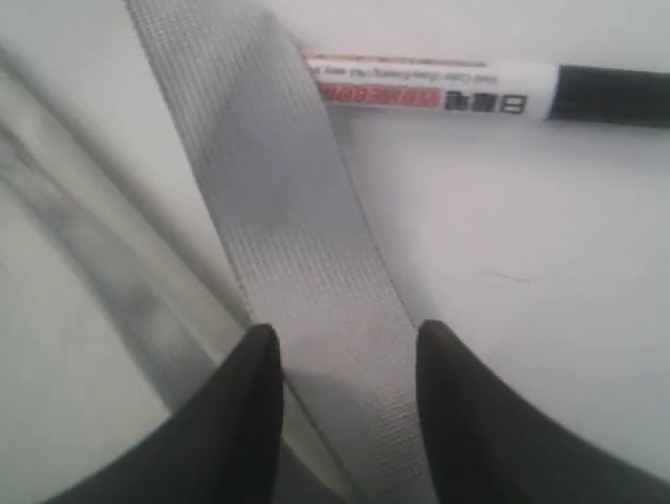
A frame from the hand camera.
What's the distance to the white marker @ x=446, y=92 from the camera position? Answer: Estimated at 137 millimeters.
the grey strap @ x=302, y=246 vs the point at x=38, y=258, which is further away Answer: Probably the point at x=38, y=258.
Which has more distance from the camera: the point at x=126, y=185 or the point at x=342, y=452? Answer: That would be the point at x=126, y=185.
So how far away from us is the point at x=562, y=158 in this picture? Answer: It's 143 millimeters away.
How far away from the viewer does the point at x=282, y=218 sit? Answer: That's 133 millimeters.
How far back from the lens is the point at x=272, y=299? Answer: 132 millimeters from the camera.
